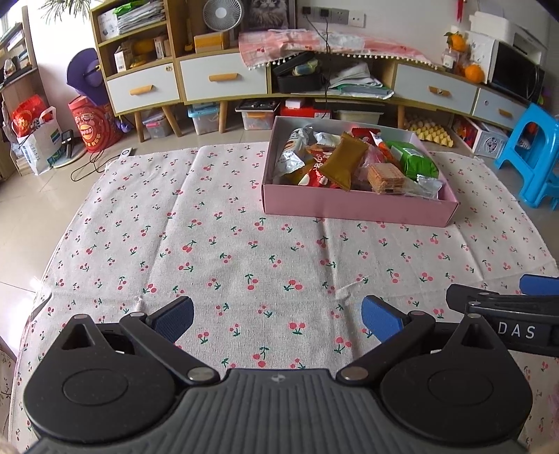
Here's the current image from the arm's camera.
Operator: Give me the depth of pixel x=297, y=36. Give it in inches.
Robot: 32.2 inches
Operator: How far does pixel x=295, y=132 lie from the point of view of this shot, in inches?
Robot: 15.1 inches
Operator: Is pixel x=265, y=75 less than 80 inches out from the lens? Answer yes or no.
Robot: yes
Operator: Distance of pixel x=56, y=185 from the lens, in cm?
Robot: 101.9 centimetres
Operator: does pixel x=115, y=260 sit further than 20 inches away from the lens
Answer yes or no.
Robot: no
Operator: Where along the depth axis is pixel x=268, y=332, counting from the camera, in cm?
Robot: 21.8 centimetres
